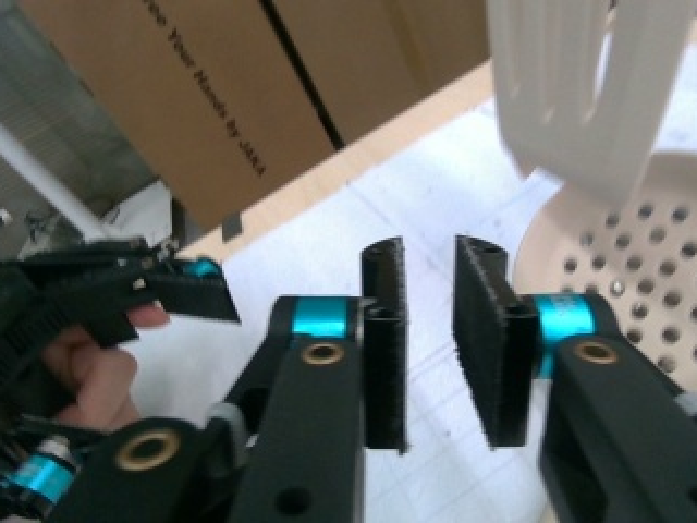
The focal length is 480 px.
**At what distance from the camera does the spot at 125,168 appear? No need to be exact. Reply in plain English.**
It's 2593 mm away.

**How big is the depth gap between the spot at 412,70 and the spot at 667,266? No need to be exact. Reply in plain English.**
Depth difference is 1623 mm.

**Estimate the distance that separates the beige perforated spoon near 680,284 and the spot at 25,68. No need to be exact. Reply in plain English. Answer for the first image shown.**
Somewhere around 2755 mm.

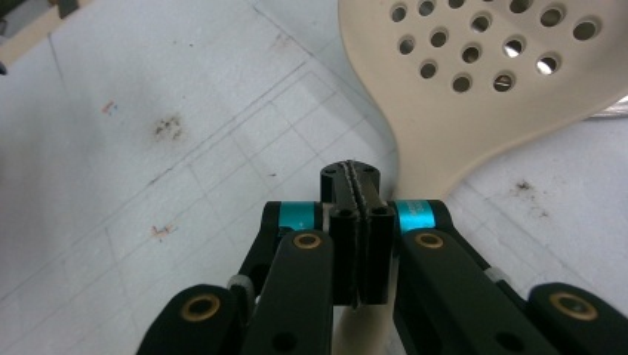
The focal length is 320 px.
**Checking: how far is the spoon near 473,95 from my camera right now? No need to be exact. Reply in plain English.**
Roughly 112 mm from the viewpoint.

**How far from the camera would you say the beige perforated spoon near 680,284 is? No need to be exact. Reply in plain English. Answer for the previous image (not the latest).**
170 mm.

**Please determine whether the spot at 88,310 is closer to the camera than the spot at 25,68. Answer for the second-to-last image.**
Yes

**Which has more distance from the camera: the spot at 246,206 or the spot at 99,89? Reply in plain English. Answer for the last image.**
Probably the spot at 99,89.

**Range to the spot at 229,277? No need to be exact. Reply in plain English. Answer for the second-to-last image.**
That's 374 mm.

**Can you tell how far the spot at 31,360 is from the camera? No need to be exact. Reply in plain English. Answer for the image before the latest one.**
Roughly 206 mm from the viewpoint.

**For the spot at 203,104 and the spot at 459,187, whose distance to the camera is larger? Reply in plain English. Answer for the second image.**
The farther one is the spot at 203,104.

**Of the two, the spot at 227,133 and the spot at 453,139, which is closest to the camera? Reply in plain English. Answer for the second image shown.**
Closer: the spot at 453,139

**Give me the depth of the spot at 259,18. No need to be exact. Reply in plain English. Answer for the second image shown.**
The camera is 180 mm from the spot at 259,18.

